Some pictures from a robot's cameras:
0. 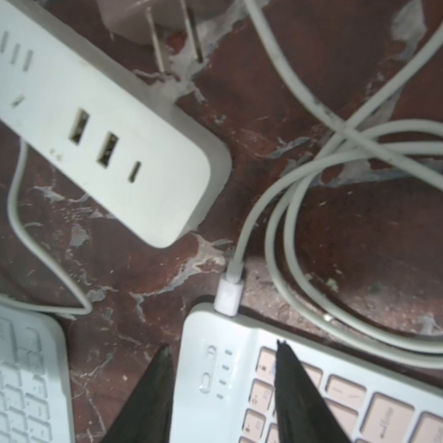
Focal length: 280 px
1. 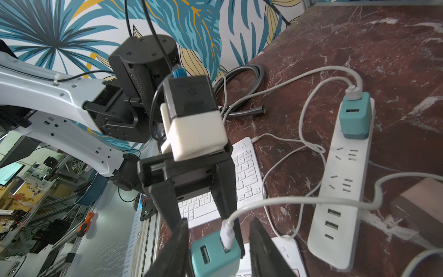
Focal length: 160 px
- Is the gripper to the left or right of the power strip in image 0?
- right
